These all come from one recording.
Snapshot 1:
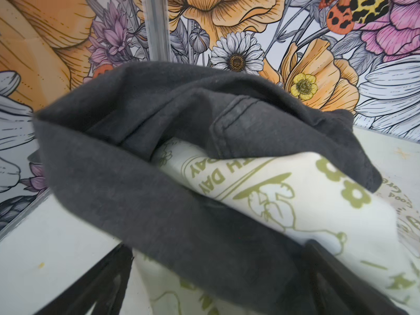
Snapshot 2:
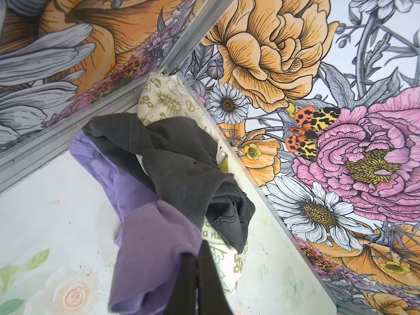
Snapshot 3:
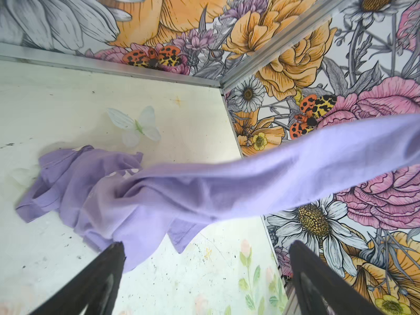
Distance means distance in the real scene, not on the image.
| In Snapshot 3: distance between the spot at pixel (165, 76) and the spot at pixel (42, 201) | 15 in |
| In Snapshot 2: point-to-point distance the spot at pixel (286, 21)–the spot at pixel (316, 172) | 15 in |
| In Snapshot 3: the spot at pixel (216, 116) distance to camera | 23 in |
